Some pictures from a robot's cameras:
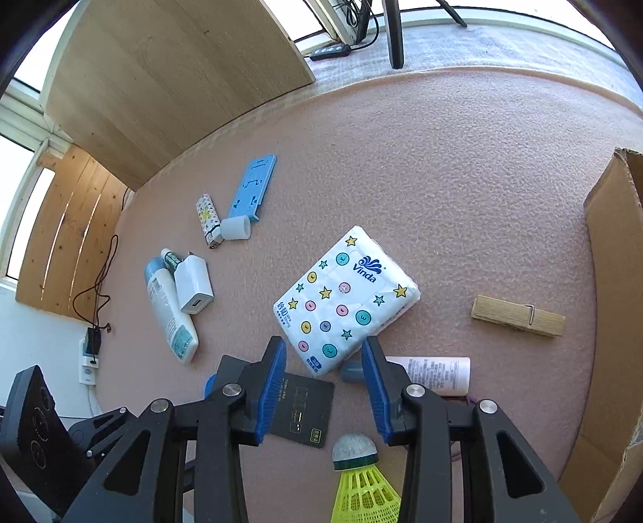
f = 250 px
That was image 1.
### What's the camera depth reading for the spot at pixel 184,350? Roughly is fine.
The spot at pixel 184,350 has a depth from the camera of 20cm.

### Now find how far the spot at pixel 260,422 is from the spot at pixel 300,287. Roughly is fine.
The vector from the spot at pixel 300,287 to the spot at pixel 260,422 has a length of 9cm.

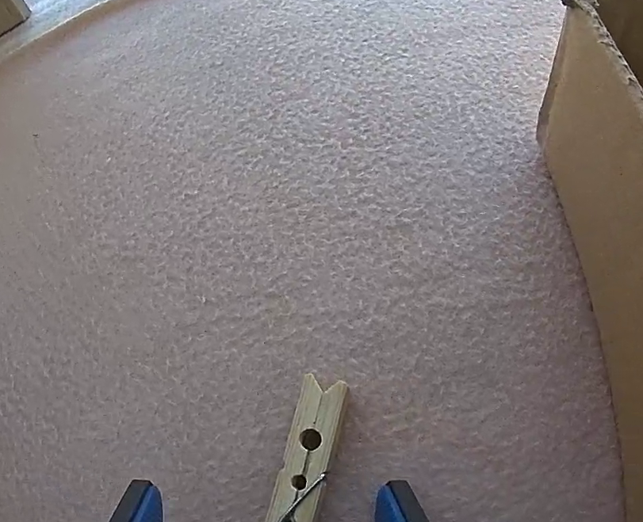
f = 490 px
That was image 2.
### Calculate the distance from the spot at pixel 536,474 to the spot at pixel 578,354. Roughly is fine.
The Euclidean distance from the spot at pixel 536,474 to the spot at pixel 578,354 measures 4cm.

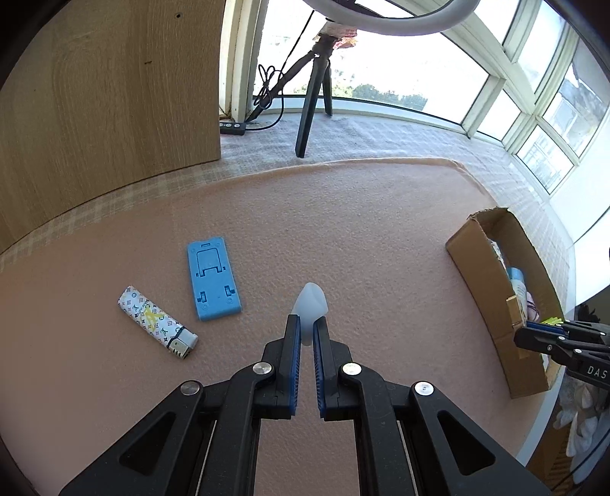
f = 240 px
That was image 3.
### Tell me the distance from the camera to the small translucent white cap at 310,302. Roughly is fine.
The camera sees the small translucent white cap at 310,302 at a depth of 13cm.

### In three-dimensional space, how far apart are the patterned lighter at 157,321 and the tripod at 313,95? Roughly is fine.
distance from the patterned lighter at 157,321 to the tripod at 313,95 is roughly 33cm

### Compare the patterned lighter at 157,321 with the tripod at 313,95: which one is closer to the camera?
Of the patterned lighter at 157,321 and the tripod at 313,95, the lower depth value goes to the patterned lighter.

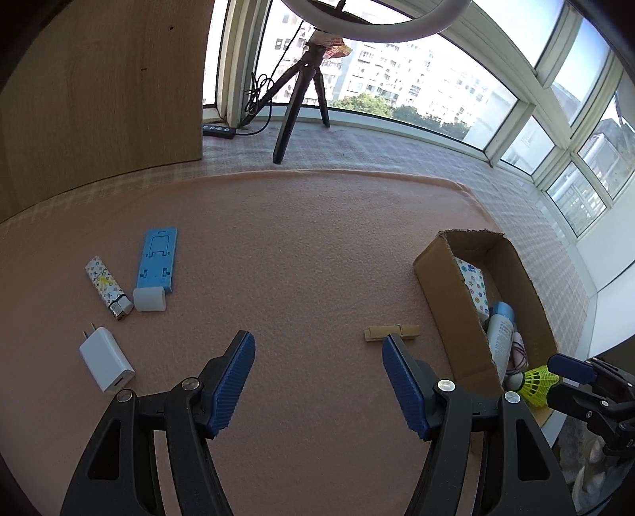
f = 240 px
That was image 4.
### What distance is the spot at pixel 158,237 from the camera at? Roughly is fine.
The distance from the camera to the spot at pixel 158,237 is 22cm.

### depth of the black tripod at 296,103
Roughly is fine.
The picture puts the black tripod at 296,103 at a depth of 29cm.

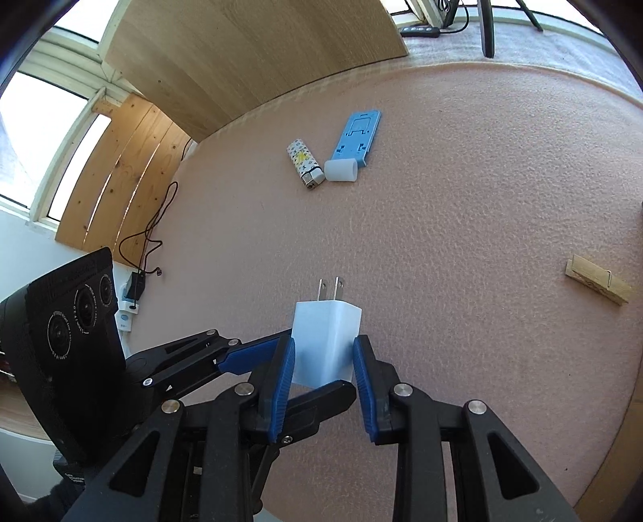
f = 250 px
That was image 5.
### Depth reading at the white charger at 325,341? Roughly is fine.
The white charger at 325,341 sits 12cm from the camera.

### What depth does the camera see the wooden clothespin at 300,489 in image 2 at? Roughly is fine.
In camera coordinates, the wooden clothespin at 300,489 in image 2 has a depth of 12cm.

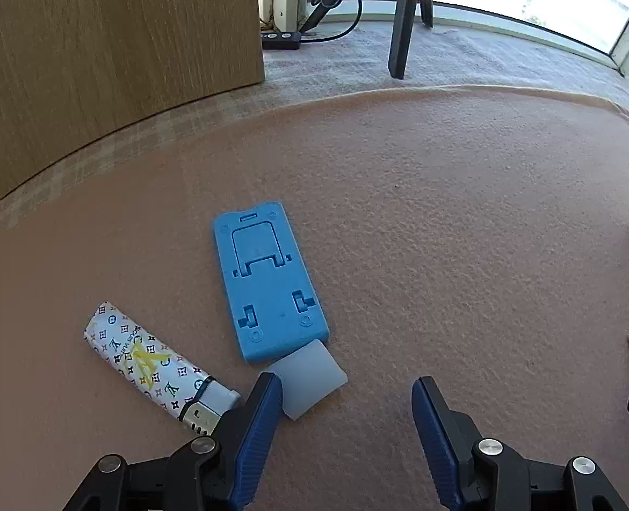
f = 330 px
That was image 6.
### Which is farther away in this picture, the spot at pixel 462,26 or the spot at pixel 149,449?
Seen from the camera, of the spot at pixel 462,26 and the spot at pixel 149,449 the further one is the spot at pixel 462,26.

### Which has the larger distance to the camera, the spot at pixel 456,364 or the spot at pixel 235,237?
From the camera's viewpoint, the farther of the spot at pixel 456,364 and the spot at pixel 235,237 is the spot at pixel 235,237.

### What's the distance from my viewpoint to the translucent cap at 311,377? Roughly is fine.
The translucent cap at 311,377 is at a depth of 12cm.

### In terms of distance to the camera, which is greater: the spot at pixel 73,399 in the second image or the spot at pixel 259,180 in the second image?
Between the spot at pixel 73,399 in the second image and the spot at pixel 259,180 in the second image, the object deeper in the scene is the spot at pixel 259,180 in the second image.

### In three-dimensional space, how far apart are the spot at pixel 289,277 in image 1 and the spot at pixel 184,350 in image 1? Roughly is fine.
Straight-line distance, the spot at pixel 289,277 in image 1 to the spot at pixel 184,350 in image 1: 13cm.

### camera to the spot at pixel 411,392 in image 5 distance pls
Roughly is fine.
The spot at pixel 411,392 in image 5 lies at roughly 7cm from the camera.

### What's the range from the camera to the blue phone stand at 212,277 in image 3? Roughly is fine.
Seen from the camera, the blue phone stand at 212,277 in image 3 lies at a depth of 19cm.

